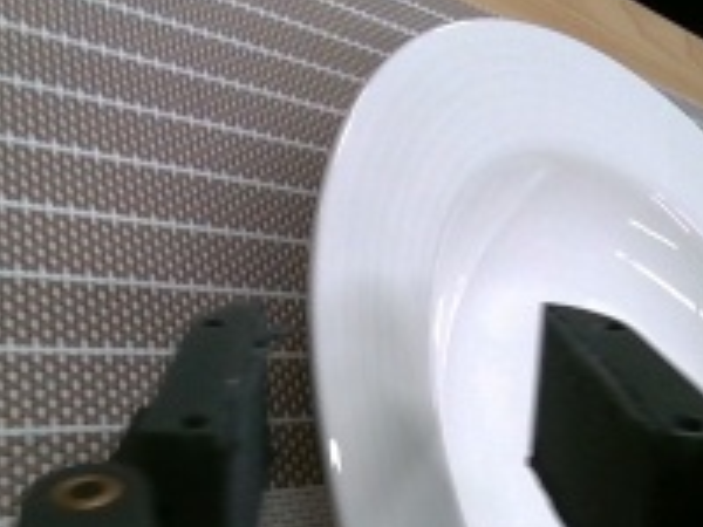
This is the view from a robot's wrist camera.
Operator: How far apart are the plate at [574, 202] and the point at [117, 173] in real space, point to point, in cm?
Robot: 11.3 centimetres
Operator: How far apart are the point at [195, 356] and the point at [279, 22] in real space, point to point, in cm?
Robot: 12.9 centimetres
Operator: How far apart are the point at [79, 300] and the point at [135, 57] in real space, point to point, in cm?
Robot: 5.8 centimetres
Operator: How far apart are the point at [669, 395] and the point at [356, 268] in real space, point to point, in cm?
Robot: 4.2 centimetres
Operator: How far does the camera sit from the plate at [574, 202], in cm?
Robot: 19.5 centimetres
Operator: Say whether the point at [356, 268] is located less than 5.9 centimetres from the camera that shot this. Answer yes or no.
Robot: no
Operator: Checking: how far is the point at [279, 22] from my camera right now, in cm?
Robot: 19.1 centimetres
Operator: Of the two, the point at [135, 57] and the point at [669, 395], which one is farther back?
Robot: the point at [135, 57]
